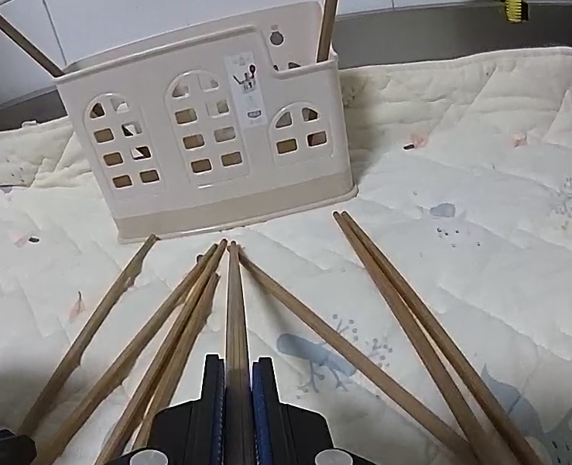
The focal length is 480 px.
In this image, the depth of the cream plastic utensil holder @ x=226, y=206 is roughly 34.7 centimeters.
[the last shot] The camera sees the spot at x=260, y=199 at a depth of 34.7 centimeters.
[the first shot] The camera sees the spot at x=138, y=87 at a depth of 29.2 centimeters.
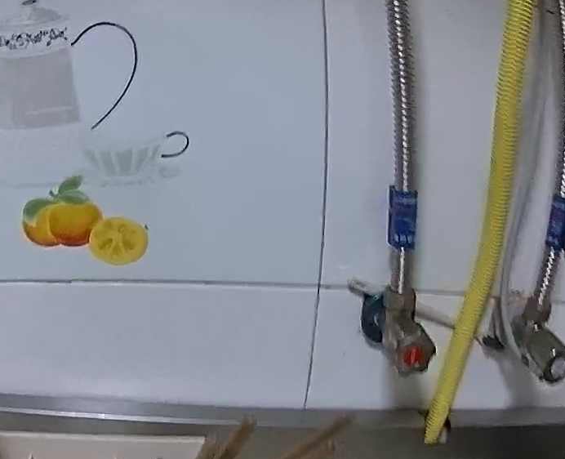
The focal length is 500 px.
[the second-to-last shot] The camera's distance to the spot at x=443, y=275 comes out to 27.1 centimeters.
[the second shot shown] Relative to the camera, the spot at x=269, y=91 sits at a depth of 35.6 centimeters.
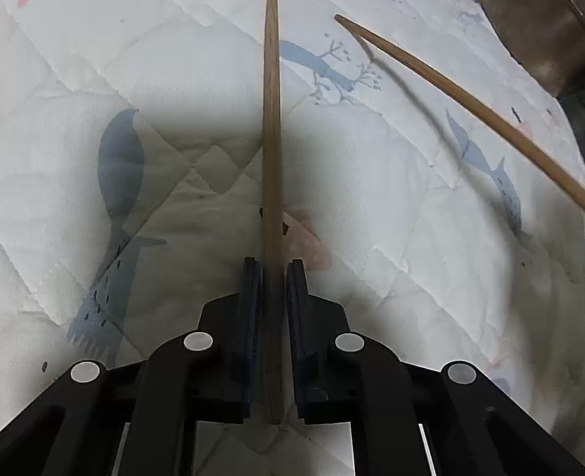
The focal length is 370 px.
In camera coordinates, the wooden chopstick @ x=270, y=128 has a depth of 15.2 centimeters.
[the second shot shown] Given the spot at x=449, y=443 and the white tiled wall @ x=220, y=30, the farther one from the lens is the spot at x=449, y=443.
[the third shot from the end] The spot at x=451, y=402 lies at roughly 19.5 centimeters from the camera.
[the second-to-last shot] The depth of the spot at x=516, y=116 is 31.4 centimeters.
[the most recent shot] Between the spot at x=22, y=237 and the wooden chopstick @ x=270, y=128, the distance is 11.0 centimeters.
